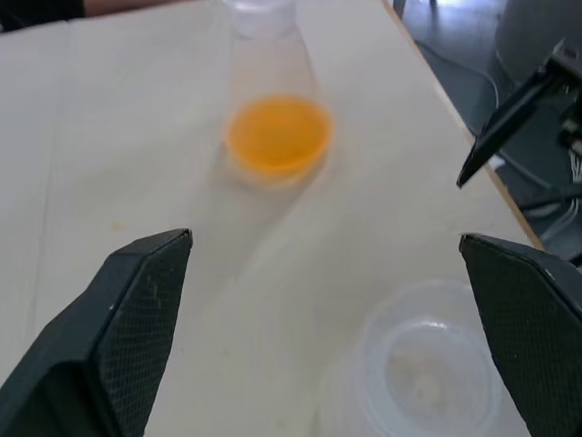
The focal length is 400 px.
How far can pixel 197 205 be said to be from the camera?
0.35 metres

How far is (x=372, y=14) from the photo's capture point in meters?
0.47

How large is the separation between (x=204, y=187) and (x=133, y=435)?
1.003 ft

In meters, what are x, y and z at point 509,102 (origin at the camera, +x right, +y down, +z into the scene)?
(0.111, -0.059, 0.201)

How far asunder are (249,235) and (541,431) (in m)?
0.28

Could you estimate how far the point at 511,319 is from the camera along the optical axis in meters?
0.08

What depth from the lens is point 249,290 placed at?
12.08 inches

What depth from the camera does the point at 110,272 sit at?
71mm

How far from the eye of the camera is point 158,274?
0.257 ft

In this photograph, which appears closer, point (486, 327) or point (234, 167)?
point (486, 327)

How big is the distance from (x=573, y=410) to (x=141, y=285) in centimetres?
7.4

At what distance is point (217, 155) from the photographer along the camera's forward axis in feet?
1.24

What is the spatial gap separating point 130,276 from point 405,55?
43.7 centimetres

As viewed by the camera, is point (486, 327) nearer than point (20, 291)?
Yes

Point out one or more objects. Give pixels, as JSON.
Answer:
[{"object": "orange flask", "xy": [280, 139]}]

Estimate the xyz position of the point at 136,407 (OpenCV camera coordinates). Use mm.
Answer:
(-27, 33, 69)

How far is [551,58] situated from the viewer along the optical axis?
186 mm
